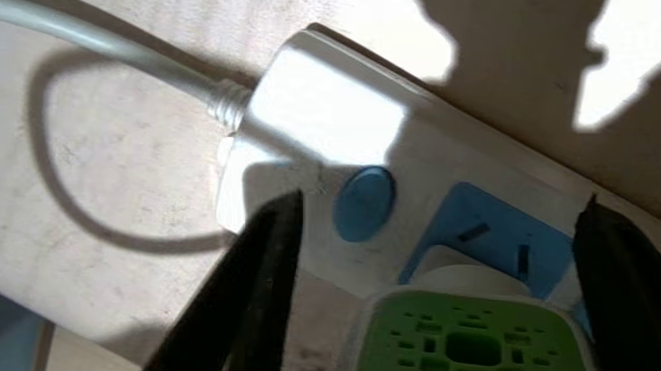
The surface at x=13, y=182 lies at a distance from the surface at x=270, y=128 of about 9 cm.
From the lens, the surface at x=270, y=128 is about 15 cm away.
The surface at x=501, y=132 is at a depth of 14 cm.
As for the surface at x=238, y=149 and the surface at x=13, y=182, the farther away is the surface at x=13, y=182.
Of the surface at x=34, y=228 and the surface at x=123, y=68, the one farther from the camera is the surface at x=34, y=228.
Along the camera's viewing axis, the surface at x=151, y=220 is 18 cm out.
